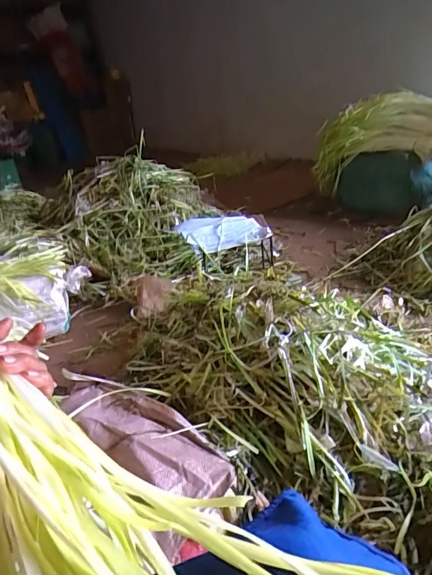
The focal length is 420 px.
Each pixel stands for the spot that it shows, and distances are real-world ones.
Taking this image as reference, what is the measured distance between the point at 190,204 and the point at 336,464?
1419mm

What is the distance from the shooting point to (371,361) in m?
0.912

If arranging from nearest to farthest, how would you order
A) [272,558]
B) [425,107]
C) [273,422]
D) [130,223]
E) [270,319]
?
[272,558], [273,422], [270,319], [130,223], [425,107]

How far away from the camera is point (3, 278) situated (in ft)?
3.907

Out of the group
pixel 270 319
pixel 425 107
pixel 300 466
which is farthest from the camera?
pixel 425 107

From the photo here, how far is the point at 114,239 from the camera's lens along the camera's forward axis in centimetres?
170.5

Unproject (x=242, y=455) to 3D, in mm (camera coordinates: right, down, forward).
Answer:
(49, 309, 781)

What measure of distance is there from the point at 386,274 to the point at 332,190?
92.9 centimetres

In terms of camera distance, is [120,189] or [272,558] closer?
[272,558]

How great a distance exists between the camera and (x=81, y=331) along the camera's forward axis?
52.62 inches

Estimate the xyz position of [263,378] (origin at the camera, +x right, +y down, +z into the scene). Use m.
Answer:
(0.096, 0.184, 0.860)

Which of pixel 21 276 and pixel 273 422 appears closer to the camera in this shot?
pixel 273 422

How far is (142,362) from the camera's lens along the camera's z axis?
1.125 meters

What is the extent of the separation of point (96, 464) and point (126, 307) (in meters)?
1.145

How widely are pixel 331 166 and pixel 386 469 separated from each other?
5.795 feet

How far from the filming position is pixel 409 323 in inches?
46.56

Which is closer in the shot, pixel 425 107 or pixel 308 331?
pixel 308 331

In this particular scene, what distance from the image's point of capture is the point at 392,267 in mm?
1452

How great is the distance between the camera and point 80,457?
1.012 feet

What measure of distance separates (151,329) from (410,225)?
979 mm

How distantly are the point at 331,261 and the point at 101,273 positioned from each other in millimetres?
893

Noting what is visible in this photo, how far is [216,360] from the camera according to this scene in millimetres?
909

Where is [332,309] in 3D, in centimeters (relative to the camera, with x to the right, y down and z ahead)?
(27.0, 5.1, 98.1)
